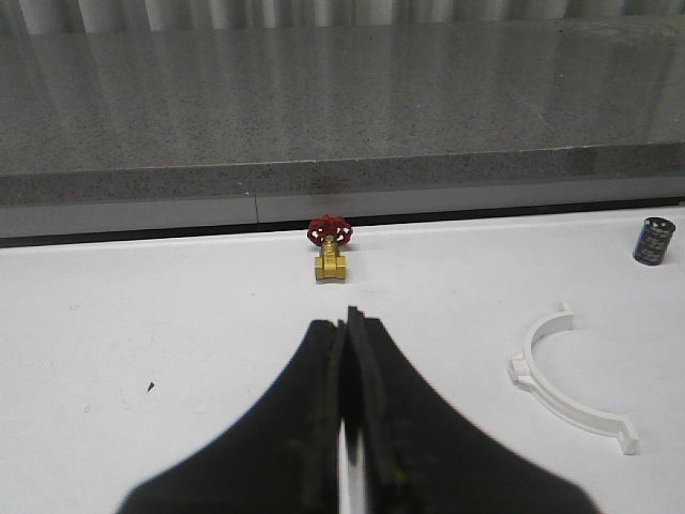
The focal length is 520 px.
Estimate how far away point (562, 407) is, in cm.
41.8
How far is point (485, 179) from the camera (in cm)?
61.9
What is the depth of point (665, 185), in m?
0.656
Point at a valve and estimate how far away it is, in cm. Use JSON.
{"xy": [329, 232], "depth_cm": 59.5}
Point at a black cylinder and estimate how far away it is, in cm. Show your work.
Pixel: (657, 229)
Opposite edges: (646, 263), (661, 219)
Size in the image = √((661 - 646)² + (263 - 219)²) = 46 px
True size ≈ 5.1 cm
Depth = focal length × true size / size in the image = 520 × 5.1 / 46 = 57.7 cm
